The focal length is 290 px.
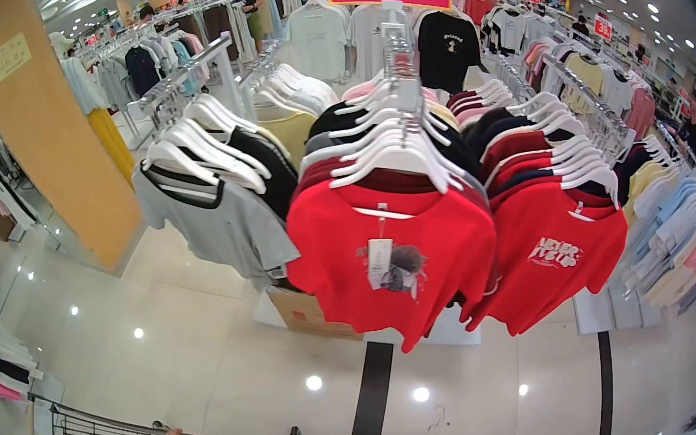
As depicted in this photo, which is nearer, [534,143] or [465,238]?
[465,238]

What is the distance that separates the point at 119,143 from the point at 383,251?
79.44 inches

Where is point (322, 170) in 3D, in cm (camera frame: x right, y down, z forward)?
(-4.6, -8.6, 53.2)

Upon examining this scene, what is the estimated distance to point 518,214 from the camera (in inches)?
21.19

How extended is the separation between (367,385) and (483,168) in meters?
1.139

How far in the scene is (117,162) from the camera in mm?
1643

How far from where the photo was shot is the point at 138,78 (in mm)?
1816

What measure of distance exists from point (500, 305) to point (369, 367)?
0.831 m

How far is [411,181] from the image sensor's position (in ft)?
1.705

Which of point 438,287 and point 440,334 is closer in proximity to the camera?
point 438,287

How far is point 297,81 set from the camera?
3.268ft

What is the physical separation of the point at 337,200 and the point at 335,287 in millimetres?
276

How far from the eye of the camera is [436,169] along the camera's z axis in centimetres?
46.2

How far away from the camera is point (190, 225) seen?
0.676m

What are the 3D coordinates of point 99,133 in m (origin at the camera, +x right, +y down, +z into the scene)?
(-1.676, -0.605, 1.389)

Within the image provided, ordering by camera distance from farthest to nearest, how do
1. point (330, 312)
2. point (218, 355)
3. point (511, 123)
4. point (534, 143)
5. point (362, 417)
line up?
point (218, 355) → point (362, 417) → point (330, 312) → point (511, 123) → point (534, 143)

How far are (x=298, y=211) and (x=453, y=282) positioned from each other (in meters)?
0.350

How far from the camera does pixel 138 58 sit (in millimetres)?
1628

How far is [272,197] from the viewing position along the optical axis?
621 mm

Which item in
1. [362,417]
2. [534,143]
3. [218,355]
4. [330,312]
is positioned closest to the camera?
[534,143]

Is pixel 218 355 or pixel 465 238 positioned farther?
pixel 218 355

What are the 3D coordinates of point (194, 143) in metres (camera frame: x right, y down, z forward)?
(-0.298, -0.151, 0.506)

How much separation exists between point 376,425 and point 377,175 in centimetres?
125.0
